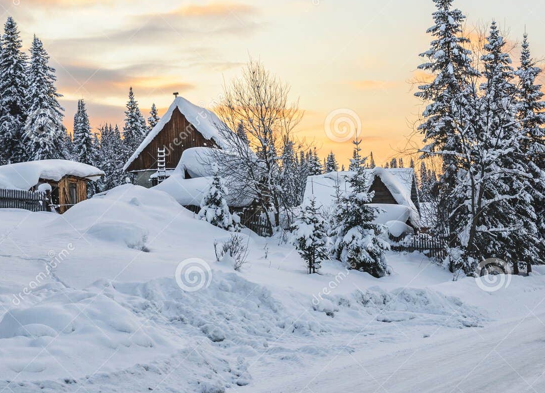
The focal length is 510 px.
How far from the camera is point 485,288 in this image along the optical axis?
17.3 metres

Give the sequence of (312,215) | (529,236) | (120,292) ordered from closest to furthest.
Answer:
(120,292)
(312,215)
(529,236)

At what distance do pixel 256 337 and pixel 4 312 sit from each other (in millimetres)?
4546

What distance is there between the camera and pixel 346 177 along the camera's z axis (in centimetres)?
2140

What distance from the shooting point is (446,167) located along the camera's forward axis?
25.8 meters

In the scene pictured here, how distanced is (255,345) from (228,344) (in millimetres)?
527

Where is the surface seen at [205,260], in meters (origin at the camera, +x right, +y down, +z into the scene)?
(-1.89, 1.81, 14.16)

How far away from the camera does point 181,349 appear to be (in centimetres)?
807

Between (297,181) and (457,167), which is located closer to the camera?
(457,167)

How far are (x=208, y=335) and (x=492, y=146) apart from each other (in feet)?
58.1

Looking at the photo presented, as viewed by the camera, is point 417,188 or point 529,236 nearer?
point 529,236

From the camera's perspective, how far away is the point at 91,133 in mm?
60653

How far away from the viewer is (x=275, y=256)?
66.3ft

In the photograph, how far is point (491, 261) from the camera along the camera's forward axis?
23.5m

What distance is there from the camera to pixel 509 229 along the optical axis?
21971 mm

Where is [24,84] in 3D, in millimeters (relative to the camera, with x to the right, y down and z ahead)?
(-22371, -10074, 45811)

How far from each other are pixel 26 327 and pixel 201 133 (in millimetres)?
31820

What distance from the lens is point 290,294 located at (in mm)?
12412

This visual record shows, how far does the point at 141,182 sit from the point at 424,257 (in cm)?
2326

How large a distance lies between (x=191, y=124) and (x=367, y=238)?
74.3 ft

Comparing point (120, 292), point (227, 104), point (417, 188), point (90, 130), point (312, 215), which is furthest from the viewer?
point (90, 130)

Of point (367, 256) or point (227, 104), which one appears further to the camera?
point (227, 104)

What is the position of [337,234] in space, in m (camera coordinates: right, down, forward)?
(2.74, 1.61, 21.31)
